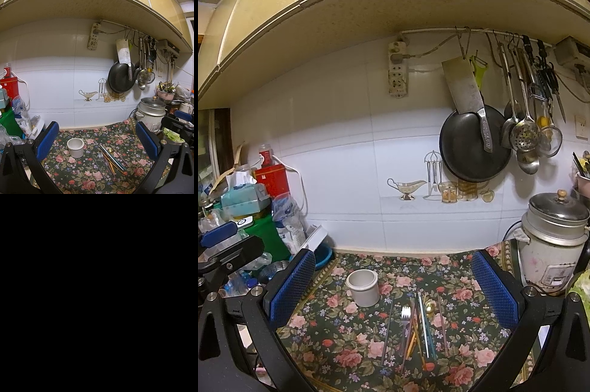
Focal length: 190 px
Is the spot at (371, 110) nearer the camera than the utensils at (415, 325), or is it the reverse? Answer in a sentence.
Out of the spot at (371, 110) and the utensils at (415, 325), closest to the camera is the utensils at (415, 325).

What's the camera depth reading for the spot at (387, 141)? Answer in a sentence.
From the lens, the spot at (387, 141) is about 59.9 cm away.

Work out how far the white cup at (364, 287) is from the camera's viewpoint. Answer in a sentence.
The distance between the lens and the white cup at (364, 287) is 46.0 cm.

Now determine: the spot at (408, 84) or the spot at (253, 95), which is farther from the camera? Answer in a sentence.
Out of the spot at (408, 84) and the spot at (253, 95), the one further from the camera is the spot at (253, 95).

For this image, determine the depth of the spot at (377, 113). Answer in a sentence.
Relative to the camera, the spot at (377, 113) sits at a depth of 57.4 cm.

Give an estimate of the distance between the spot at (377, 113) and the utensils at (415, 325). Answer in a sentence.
The 3D distance between the spot at (377, 113) and the utensils at (415, 325) comes to 65.1 cm.

